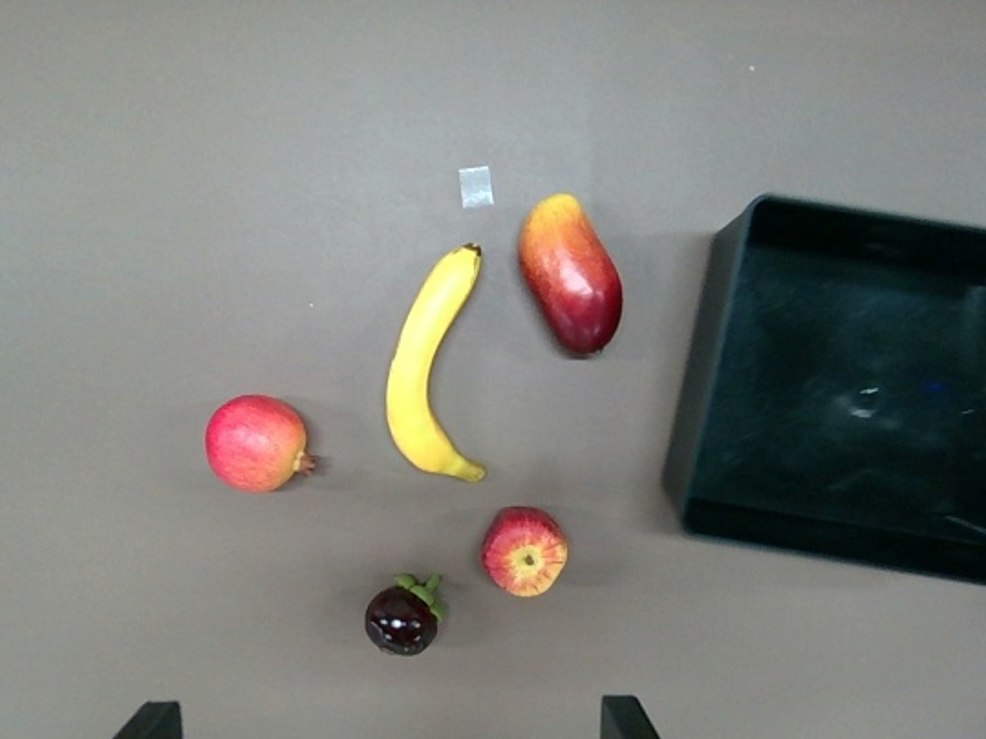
**Teleop here, how wide is the small red apple at (527, 547) so I can set the jaws? Answer in a sentence.**
To fit around the small red apple at (527, 547), the fingers should spread 6cm.

